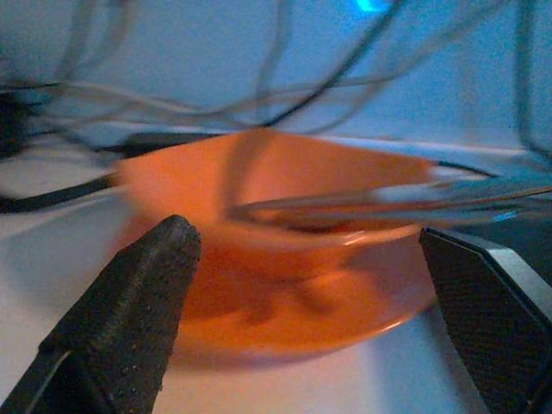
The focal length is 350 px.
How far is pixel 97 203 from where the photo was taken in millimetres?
306

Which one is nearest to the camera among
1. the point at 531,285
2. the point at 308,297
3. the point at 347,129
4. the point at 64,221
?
the point at 531,285

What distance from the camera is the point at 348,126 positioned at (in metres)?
0.411

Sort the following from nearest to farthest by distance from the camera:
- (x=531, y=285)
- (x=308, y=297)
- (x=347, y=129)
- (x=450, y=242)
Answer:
1. (x=531, y=285)
2. (x=450, y=242)
3. (x=308, y=297)
4. (x=347, y=129)

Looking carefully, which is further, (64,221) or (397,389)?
(64,221)

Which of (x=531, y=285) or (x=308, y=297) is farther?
(x=308, y=297)

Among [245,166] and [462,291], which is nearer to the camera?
[462,291]

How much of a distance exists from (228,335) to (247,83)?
29.9 centimetres

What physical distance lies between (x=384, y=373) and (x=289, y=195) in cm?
15.4

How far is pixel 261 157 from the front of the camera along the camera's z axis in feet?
0.976

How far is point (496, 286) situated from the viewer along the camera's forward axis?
70mm

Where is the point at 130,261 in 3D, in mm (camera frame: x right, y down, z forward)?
(-31, 12, 75)

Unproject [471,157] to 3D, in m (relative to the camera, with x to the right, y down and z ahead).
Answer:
(0.232, -0.059, 0.407)

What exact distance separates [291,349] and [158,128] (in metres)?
0.351

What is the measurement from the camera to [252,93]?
0.392m

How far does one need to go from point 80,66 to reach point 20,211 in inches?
8.23

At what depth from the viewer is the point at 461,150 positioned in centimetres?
40.8

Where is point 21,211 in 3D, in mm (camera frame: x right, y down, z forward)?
(-204, 3, 281)

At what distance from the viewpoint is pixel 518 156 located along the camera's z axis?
15.55 inches

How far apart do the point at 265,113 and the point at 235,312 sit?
27.2cm

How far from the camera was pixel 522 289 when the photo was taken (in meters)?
0.065

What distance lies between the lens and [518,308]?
0.210 feet

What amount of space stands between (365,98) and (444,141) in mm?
109
